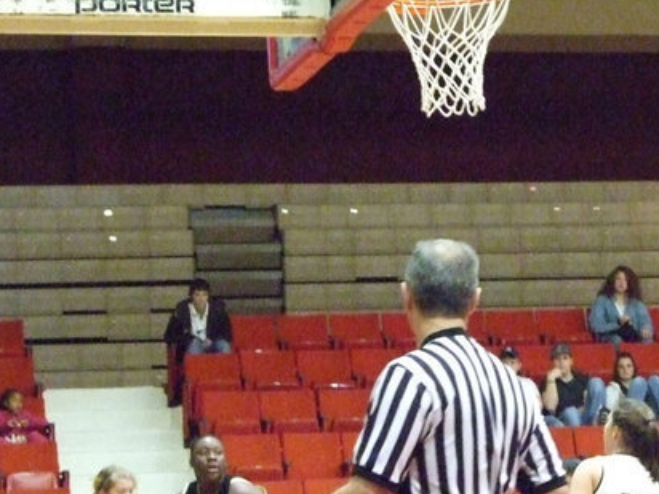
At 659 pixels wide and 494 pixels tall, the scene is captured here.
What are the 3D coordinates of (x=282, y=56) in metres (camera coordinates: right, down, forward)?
(-0.22, -0.90, 9.13)

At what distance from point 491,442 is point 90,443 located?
1273 centimetres

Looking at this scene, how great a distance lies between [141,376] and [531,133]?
579 centimetres

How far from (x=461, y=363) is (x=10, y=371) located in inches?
491

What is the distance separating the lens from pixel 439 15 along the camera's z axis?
12.5 meters

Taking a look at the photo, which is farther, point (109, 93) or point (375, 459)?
point (109, 93)

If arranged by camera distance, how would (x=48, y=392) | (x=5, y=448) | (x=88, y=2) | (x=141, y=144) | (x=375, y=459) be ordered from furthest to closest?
(x=141, y=144) > (x=48, y=392) > (x=5, y=448) > (x=88, y=2) > (x=375, y=459)

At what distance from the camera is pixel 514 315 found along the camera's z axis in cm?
1820

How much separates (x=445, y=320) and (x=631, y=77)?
18066mm

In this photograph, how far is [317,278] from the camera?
19.7m

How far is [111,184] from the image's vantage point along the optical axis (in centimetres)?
2061

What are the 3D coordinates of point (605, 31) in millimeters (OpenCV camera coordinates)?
(3152, -2468, 21831)

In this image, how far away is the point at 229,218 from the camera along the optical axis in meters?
19.8

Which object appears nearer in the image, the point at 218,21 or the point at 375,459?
the point at 375,459

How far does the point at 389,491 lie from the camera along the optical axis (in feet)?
13.8

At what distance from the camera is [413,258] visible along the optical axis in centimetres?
446

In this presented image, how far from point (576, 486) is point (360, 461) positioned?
11.4 feet

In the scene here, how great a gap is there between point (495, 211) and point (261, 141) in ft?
9.30

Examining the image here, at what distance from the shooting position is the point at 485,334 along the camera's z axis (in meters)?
17.7

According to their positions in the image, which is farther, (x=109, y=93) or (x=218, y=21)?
(x=109, y=93)

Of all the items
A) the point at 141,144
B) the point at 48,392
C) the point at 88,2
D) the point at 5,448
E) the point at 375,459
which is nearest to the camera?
the point at 375,459

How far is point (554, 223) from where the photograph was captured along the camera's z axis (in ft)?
66.8

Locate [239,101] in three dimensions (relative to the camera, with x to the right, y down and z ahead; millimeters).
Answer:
(-999, -1611, 21320)
